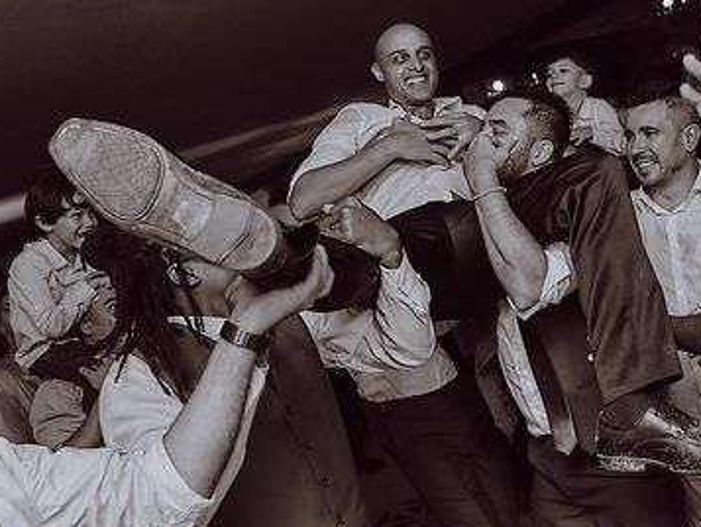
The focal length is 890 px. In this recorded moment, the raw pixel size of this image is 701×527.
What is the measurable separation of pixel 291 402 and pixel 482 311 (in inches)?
28.1

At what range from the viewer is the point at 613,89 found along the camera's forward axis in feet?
24.7

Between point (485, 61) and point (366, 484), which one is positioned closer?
point (366, 484)

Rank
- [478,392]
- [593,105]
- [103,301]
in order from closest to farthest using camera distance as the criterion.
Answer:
1. [478,392]
2. [103,301]
3. [593,105]

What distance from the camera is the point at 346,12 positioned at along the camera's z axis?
5361mm

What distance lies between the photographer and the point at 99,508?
5.00 feet

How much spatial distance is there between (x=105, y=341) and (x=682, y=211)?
205 cm

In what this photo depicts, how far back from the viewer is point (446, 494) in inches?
106

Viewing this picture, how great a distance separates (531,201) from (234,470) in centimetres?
106

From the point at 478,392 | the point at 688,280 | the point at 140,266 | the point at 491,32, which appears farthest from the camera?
the point at 491,32

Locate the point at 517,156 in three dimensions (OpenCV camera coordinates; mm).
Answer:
(527, -338, 2756)

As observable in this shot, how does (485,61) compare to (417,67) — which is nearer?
(417,67)

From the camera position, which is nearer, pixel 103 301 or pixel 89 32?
pixel 103 301

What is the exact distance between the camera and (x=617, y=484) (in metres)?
2.25

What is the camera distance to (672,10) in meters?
6.60

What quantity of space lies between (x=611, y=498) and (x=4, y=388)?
2.29 m

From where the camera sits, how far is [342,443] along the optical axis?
2.09 m

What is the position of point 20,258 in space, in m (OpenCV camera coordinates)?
(-1.29, -0.03, 3.70)

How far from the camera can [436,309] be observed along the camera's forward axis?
2.46 meters

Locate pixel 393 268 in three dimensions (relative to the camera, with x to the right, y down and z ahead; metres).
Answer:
(0.10, 0.01, 1.98)

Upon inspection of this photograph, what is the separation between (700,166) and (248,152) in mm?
8799

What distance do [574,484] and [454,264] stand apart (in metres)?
0.65

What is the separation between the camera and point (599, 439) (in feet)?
6.99
